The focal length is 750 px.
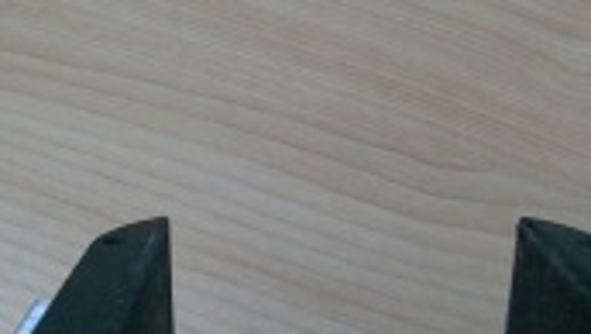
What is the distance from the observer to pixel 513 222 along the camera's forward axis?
18.7cm

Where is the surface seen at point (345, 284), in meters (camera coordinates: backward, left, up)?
(-0.175, -0.012, -0.028)

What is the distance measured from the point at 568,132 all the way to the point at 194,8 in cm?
11.8

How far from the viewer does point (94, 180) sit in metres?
0.194

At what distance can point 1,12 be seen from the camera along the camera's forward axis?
23.7 centimetres

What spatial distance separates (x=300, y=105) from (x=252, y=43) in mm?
30

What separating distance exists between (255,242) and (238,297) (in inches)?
0.62

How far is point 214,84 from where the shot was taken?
0.712 feet

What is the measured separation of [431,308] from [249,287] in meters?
0.042

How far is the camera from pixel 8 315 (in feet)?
0.554

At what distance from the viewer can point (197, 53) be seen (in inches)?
8.87

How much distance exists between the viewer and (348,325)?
168 mm

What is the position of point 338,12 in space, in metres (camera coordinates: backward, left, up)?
(-0.237, -0.013, 0.048)

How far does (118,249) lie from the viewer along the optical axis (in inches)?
3.69

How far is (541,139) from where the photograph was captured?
205 millimetres

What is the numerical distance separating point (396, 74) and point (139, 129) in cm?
7.6

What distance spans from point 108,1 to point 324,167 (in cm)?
9.5

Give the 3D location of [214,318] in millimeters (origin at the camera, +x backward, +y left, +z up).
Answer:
(-169, 19, -35)
